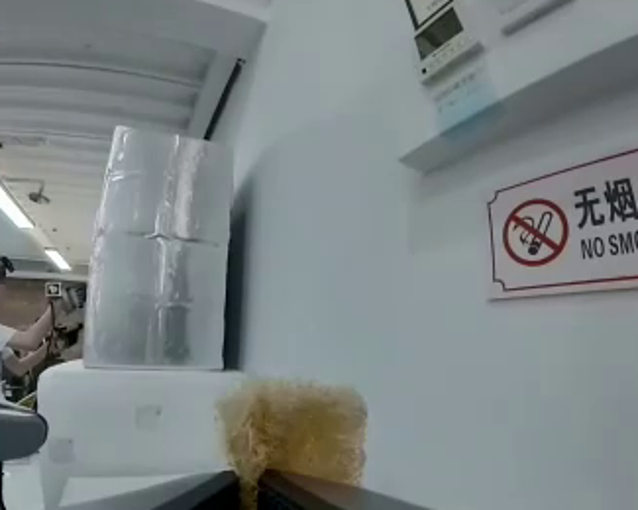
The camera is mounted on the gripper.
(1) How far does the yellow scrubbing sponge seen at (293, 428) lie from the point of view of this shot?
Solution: 10.2 cm.
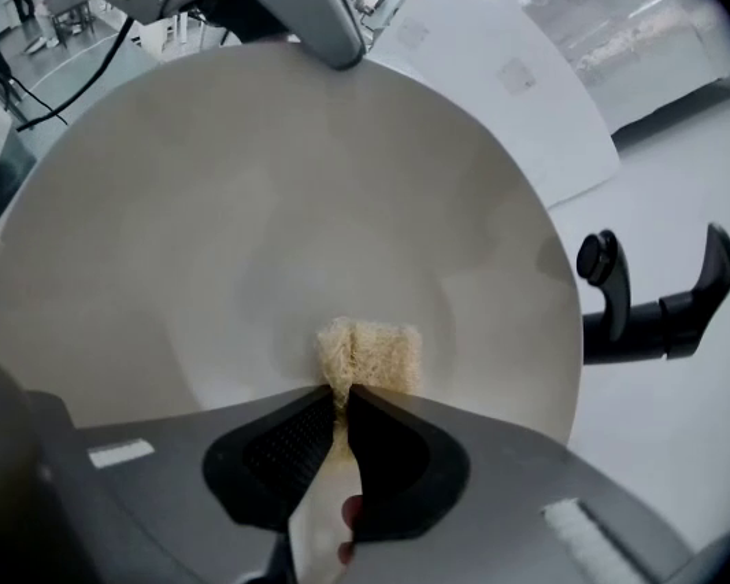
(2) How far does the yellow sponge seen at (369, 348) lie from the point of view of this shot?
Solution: 12.1 cm.
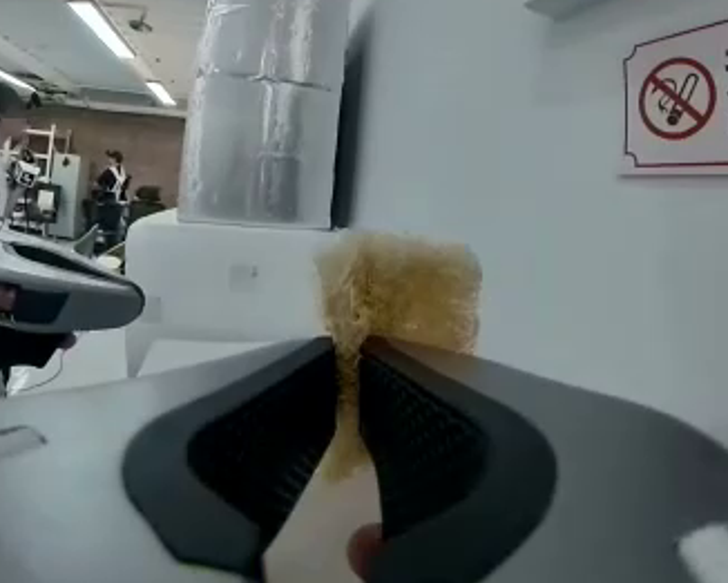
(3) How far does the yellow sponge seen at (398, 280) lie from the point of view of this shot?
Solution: 11.9 cm.
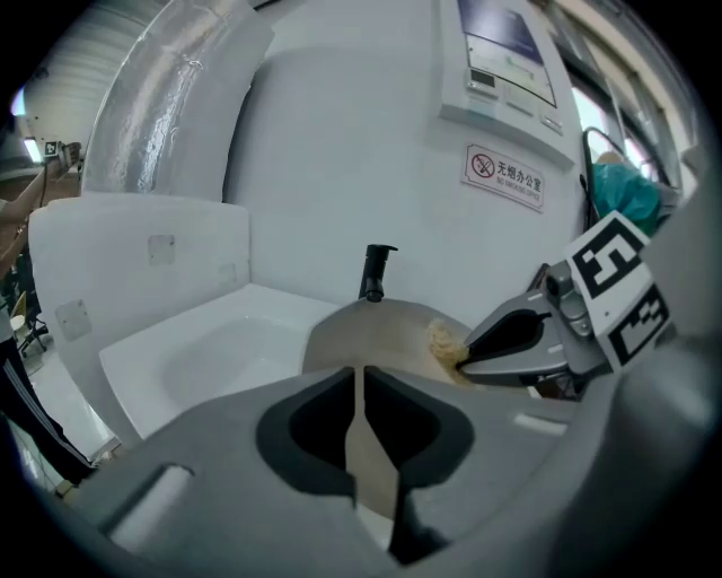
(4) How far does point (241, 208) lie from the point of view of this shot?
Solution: 40.6 cm.
